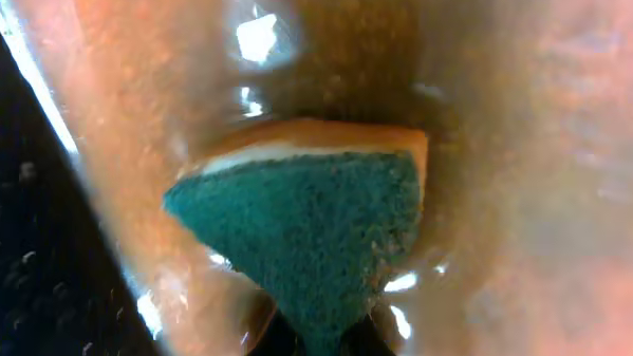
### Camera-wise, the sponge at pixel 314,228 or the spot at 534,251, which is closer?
The sponge at pixel 314,228.

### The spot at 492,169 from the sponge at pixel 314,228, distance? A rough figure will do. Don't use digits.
Five centimetres.

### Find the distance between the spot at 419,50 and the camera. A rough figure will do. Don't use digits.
Eight centimetres.

